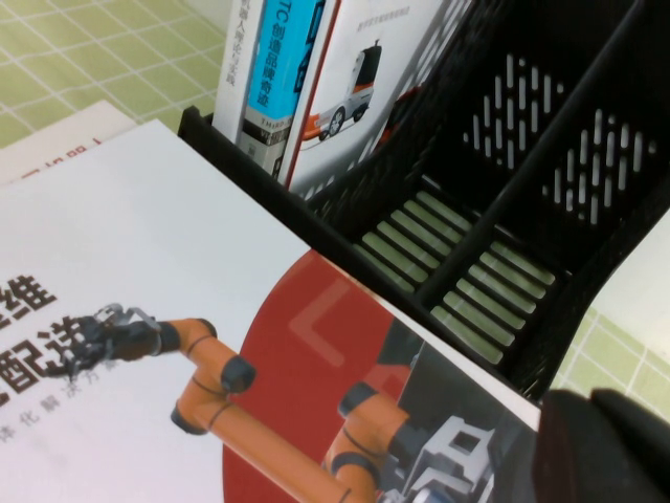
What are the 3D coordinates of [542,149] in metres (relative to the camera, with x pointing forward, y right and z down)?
(0.439, 0.149, -0.076)

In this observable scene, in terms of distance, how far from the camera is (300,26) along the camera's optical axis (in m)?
0.334

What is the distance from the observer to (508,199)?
0.424 m

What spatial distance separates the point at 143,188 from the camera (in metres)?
0.309

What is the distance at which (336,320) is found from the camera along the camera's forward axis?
304 mm

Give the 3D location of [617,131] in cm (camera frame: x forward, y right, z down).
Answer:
(45.4, 20.7, -9.1)

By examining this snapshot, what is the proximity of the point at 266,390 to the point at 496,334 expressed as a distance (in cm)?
26.7

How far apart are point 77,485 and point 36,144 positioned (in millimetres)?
167

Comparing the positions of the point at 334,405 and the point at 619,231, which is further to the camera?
the point at 619,231

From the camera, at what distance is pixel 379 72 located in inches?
16.10

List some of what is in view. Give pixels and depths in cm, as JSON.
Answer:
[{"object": "small white car", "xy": [356, 73], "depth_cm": 38.5}]

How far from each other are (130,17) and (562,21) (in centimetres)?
35.4

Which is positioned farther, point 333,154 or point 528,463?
point 333,154

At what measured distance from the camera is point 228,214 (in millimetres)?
320

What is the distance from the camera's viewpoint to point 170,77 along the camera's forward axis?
20.50 inches

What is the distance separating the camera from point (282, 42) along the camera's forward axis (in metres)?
0.342

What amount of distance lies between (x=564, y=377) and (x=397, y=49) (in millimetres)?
268

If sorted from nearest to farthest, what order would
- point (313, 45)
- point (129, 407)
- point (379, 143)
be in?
1. point (129, 407)
2. point (313, 45)
3. point (379, 143)
